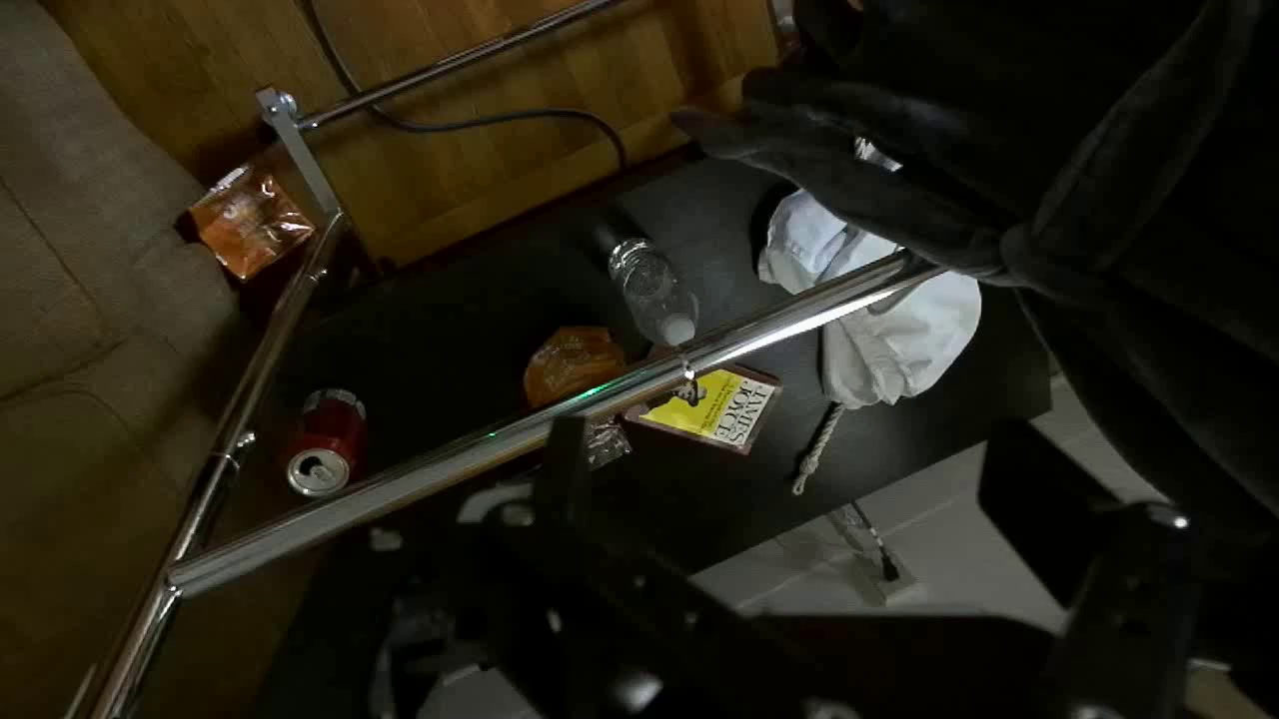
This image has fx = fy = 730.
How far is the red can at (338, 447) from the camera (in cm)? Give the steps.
Physical size ≈ 6.5 cm
Edges: (297, 432), (363, 457)
Apparent size = √((363 - 297)² + (457 - 432)²) = 71 px
Distance from the camera = focal length · physical size / apparent size = 730 · 6.5 / 71 = 66.8 cm
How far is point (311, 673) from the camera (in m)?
0.083
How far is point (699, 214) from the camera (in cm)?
81.1
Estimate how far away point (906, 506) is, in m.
1.501
